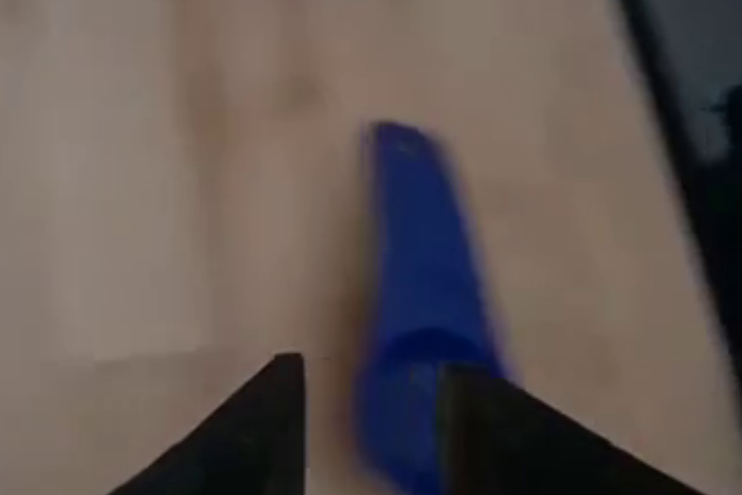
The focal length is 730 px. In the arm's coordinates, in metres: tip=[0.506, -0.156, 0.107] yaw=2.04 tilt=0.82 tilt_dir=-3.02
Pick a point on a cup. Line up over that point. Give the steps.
Cup: pixel (421, 273)
Where the gripper would land: (223, 480)
Gap right in the image ≈ 0.053 m
Gap up in the image ≈ 0.060 m
Image right, in the arm's axes = (cos(yaw), sin(yaw)) = (cos(2.04), sin(2.04)) = (-0.452, 0.892)
Image up, in the arm's axes = (-sin(yaw), cos(yaw)) = (-0.892, -0.452)
Move = gap right * image right + gap up * image up = 0.053 * (-0.452, 0.892) + 0.060 * (-0.892, -0.452) = (-0.077, 0.020) m
New position = tip + move = (0.506, -0.156) + (-0.077, 0.020) = (0.429, -0.136) m
Distance to move = sqrt((-0.077)^2 + 0.020^2) = 0.080 m
Lined up to begin with (within 0.02 m)? 0.080 >= 0.02, so no
